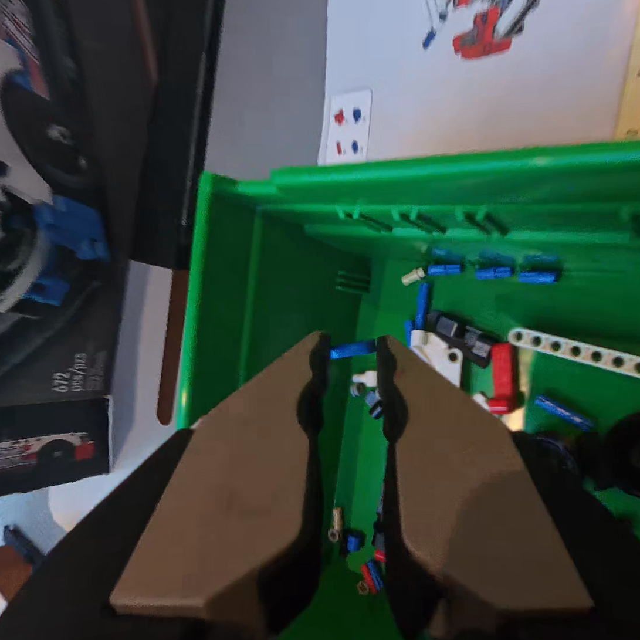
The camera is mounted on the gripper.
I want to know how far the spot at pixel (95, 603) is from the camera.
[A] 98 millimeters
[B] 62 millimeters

[B] 62 millimeters

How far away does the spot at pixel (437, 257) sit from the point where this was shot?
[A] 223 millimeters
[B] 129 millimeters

[A] 223 millimeters

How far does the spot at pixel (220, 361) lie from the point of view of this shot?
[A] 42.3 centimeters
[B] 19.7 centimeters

[B] 19.7 centimeters

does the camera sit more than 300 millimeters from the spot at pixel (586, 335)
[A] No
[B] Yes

[A] No

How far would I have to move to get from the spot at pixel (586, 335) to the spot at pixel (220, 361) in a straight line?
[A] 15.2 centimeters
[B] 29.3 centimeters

[A] 15.2 centimeters

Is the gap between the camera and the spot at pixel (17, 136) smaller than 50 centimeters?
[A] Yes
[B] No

[A] Yes

